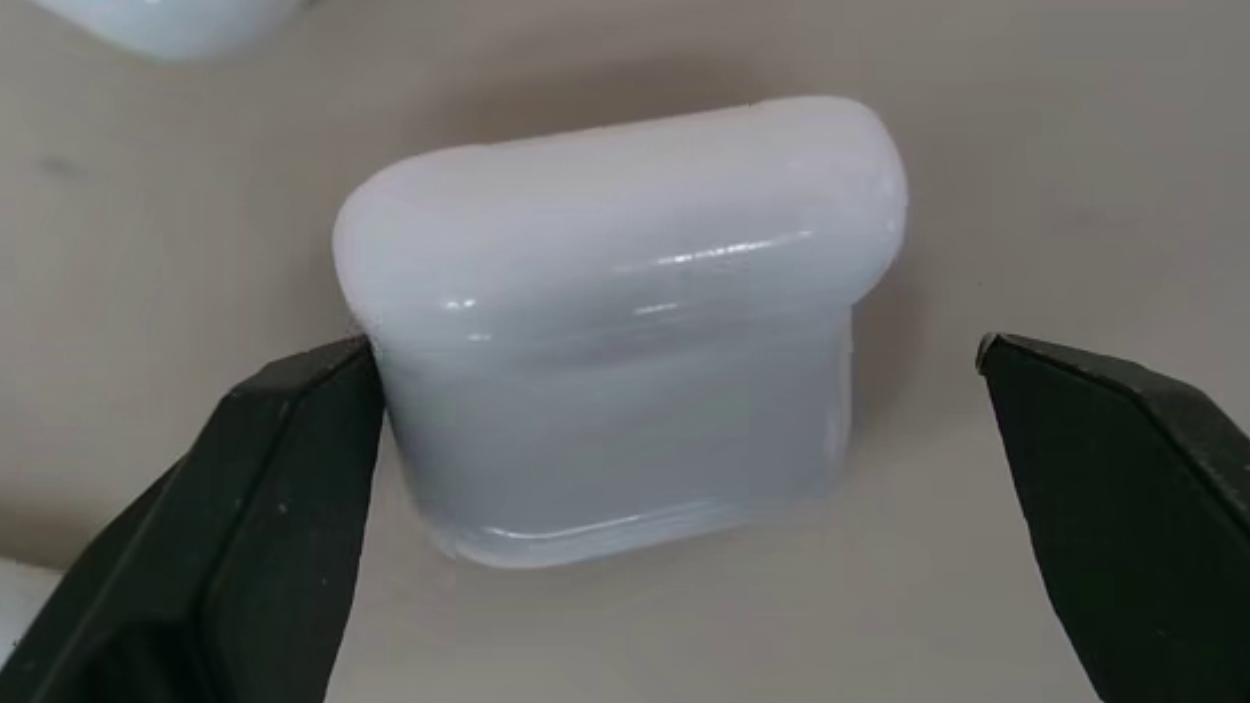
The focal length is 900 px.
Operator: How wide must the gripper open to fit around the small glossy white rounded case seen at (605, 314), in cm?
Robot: 4.5 centimeters
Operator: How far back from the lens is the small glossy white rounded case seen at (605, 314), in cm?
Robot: 8.2 centimeters
